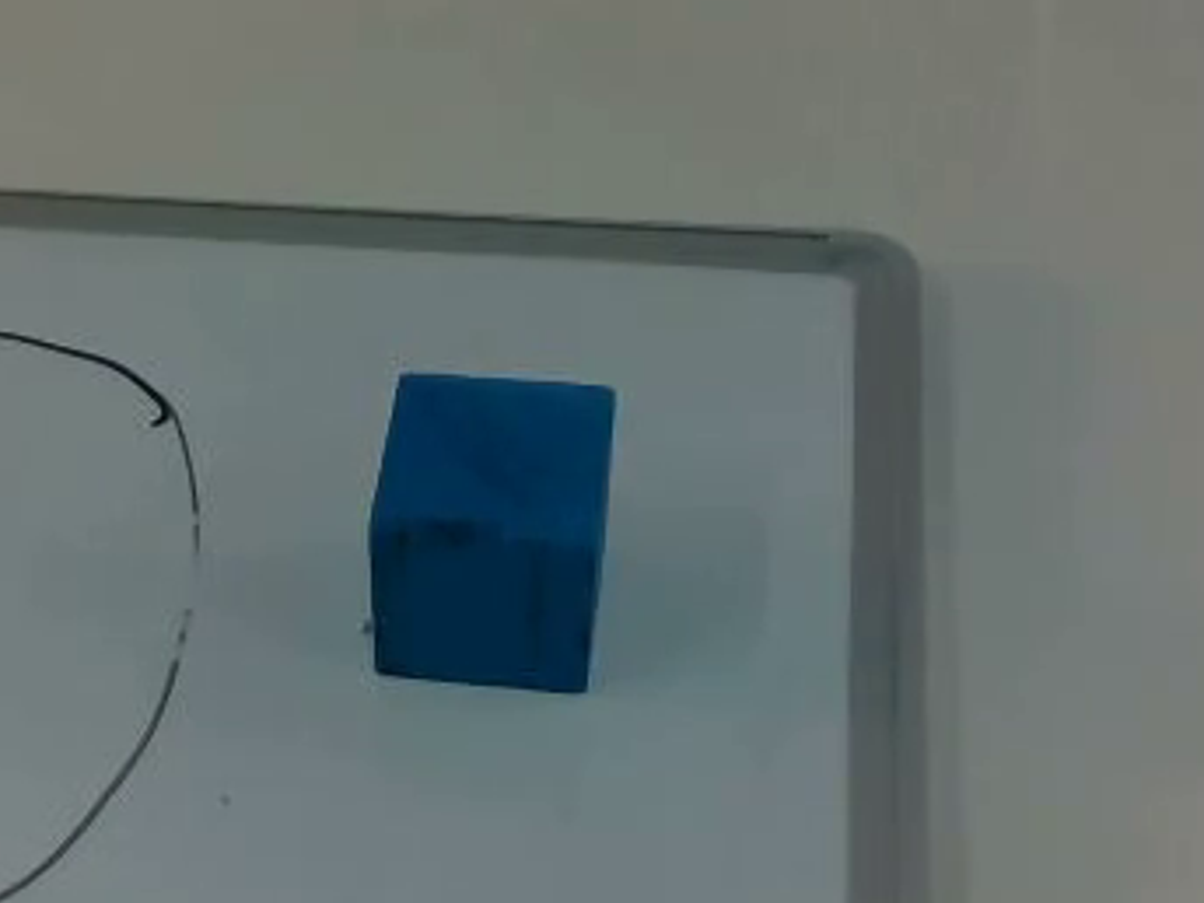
Question: Sanity check: how long is the blue cube at (491, 526) really?
Answer: about 0.068m

Question: Let's figure out how wide the blue cube at (491, 526) is.
Answer: about 0.048m

